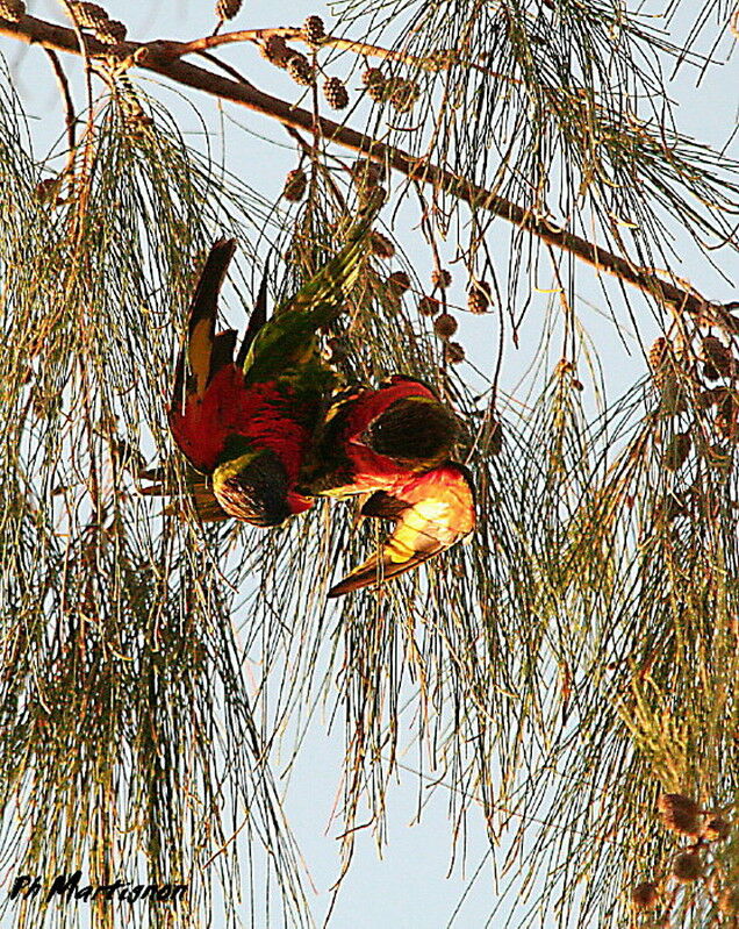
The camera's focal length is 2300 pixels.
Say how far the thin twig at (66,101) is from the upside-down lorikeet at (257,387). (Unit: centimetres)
48 cm.
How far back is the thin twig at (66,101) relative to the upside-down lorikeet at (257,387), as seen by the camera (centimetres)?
36 cm.
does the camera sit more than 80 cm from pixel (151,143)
Yes.
